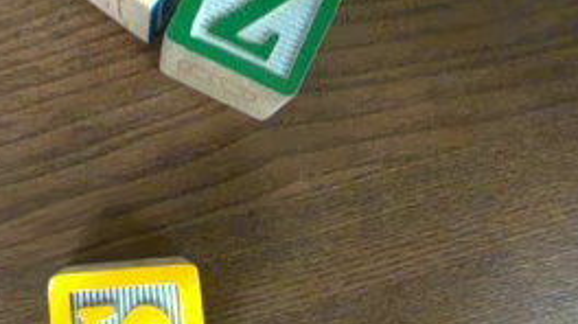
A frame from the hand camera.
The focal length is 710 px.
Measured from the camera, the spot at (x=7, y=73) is 17.1 centimeters away.
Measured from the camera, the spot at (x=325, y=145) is 18.5 centimeters away.
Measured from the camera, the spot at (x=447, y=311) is 18.6 centimeters away.
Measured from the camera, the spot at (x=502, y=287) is 19.0 centimeters away.
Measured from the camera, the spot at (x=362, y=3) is 19.1 centimeters away.
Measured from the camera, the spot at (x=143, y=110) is 17.7 centimeters away.
